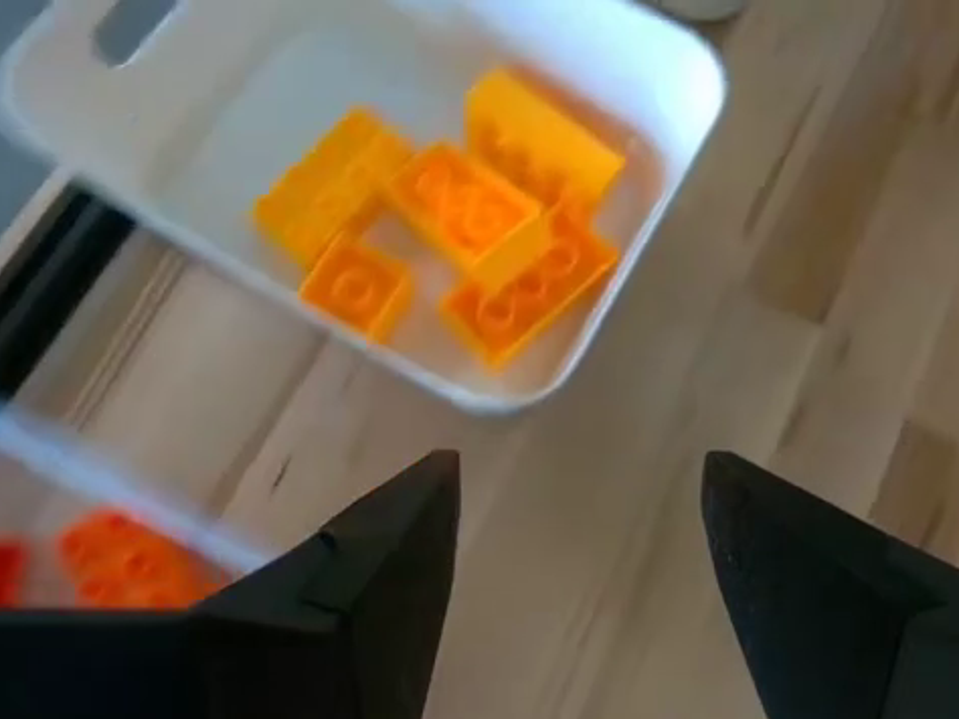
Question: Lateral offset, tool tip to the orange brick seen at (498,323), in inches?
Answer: Left 0.9 in

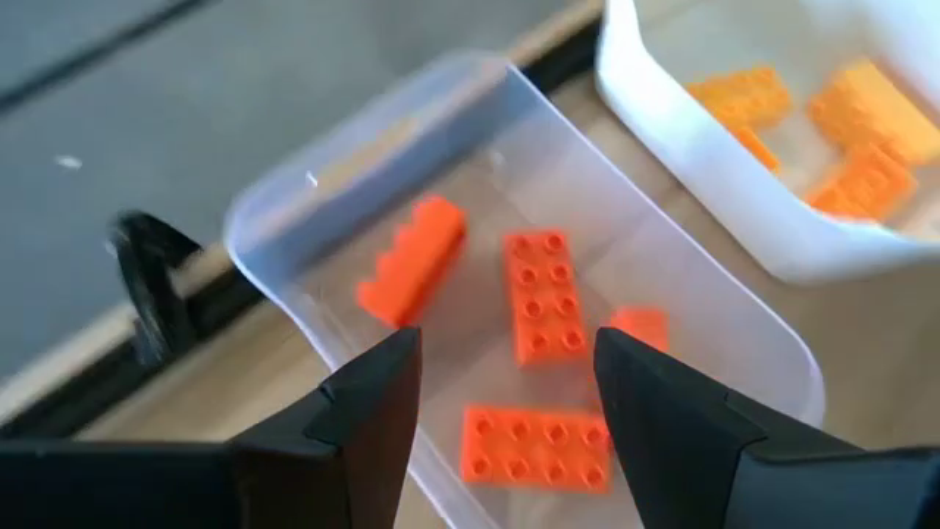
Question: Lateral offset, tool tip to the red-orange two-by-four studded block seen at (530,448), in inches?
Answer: Right 0.6 in

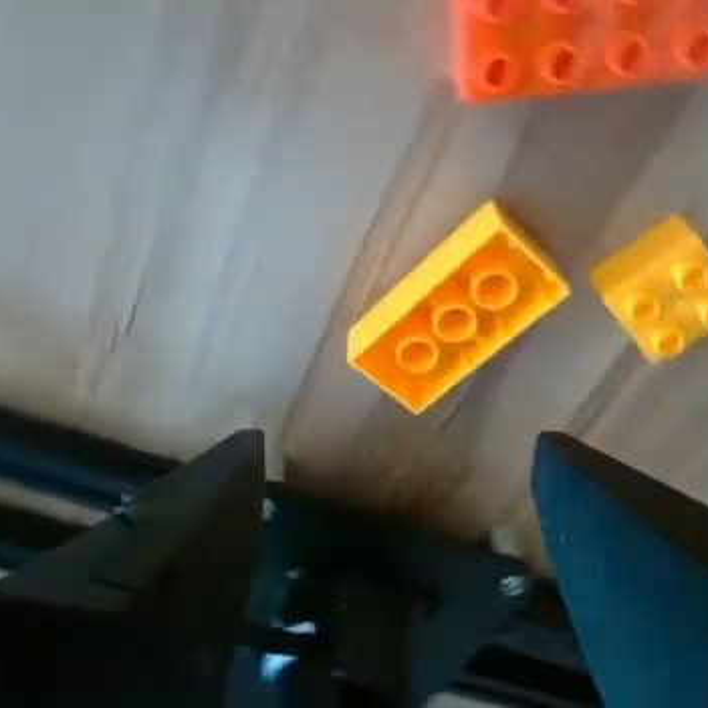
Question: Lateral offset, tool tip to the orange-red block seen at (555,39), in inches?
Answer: Right 1.5 in

